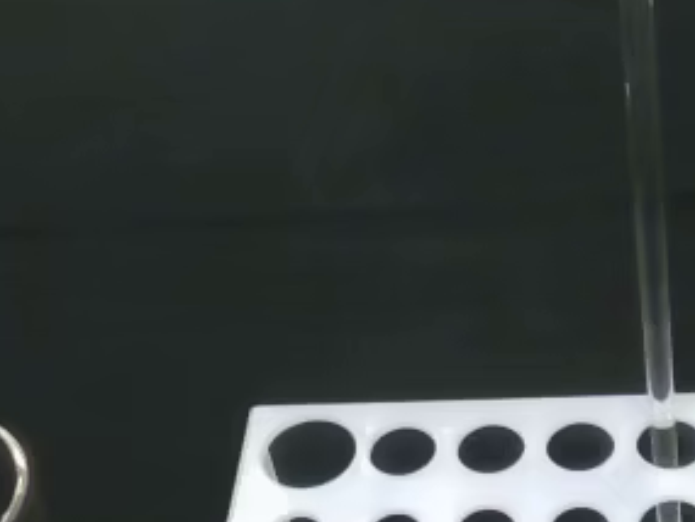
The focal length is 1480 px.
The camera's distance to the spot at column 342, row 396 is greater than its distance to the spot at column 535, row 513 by 17.2 cm.
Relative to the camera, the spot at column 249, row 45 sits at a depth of 82.8 cm.
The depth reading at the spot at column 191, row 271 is 69.3 cm.
